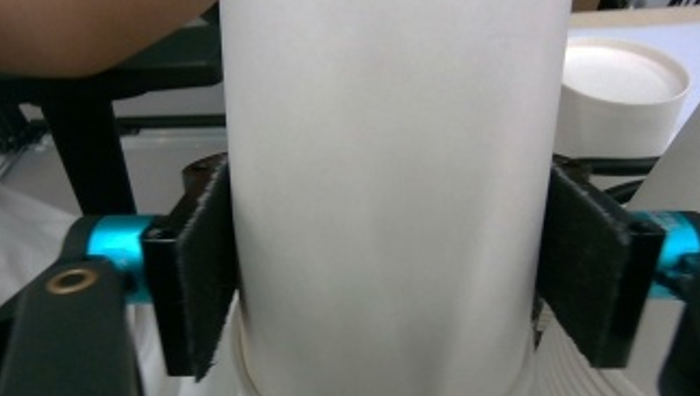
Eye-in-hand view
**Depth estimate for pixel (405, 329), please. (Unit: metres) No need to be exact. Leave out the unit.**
0.08

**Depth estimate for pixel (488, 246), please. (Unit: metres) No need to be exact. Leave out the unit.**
0.08

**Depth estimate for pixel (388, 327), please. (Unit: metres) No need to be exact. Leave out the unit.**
0.08

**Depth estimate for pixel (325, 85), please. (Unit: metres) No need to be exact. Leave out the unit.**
0.07

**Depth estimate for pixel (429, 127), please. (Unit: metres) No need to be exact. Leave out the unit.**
0.07

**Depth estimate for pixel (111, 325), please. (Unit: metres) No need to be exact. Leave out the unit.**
0.06

